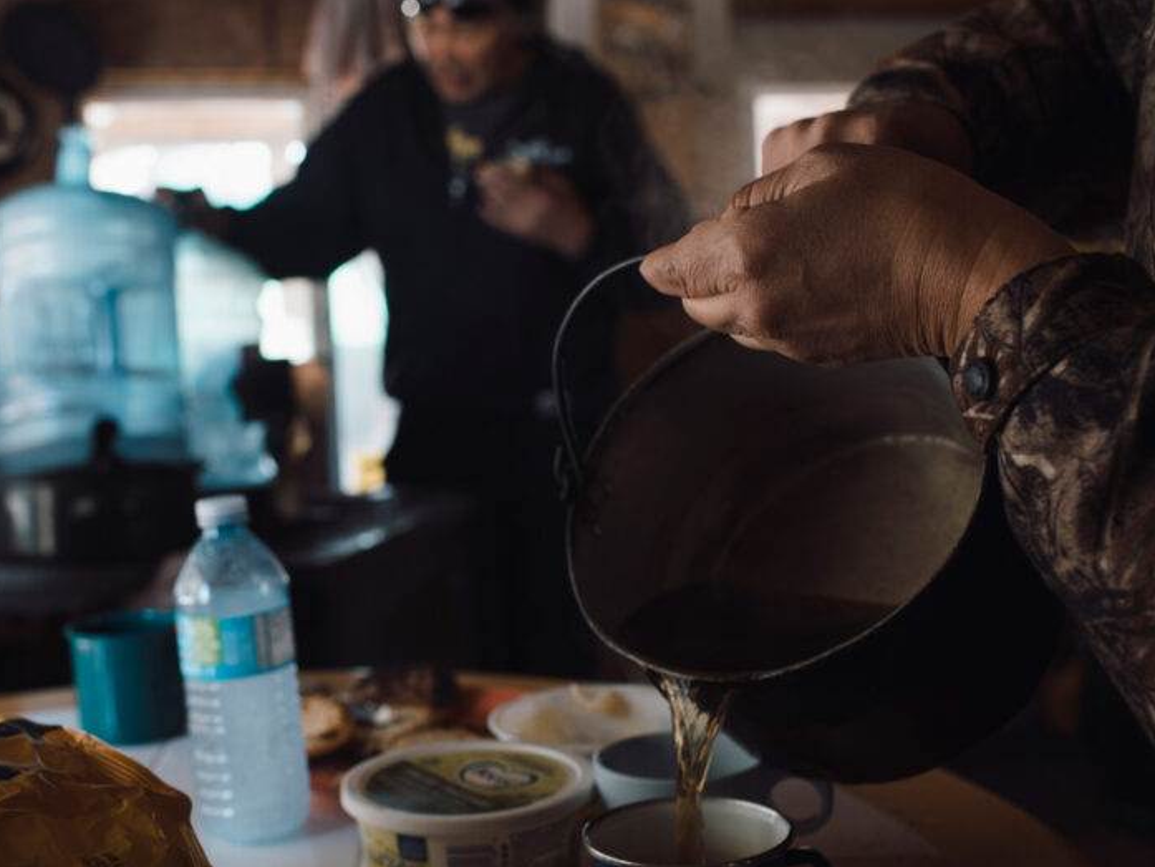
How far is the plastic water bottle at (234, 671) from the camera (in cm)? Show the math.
Edges: (220, 495), (258, 845)
Actual size: about 30.3 cm
Apparent size = sqrt((258 - 220)^2 + (845 - 495)^2) = 352 px
Focal length: about 1320 px
Depth = focal length * actual size / apparent size = 1320 * 30.3 / 352 = 113.6 cm
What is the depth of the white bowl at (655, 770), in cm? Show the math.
Edges: (596, 787), (755, 758)
Actual size: about 12.5 cm
Apparent size = sqrt((755 - 596)^2 + (787 - 758)^2) = 162 px
Depth = focal length * actual size / apparent size = 1320 * 12.5 / 162 = 101.9 cm
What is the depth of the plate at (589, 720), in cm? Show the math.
Edges: (486, 722), (669, 720)
Actual size: about 17.0 cm
Apparent size = sqrt((669 - 486)^2 + (722 - 720)^2) = 183 px
Depth = focal length * actual size / apparent size = 1320 * 17.0 / 183 = 122.6 cm
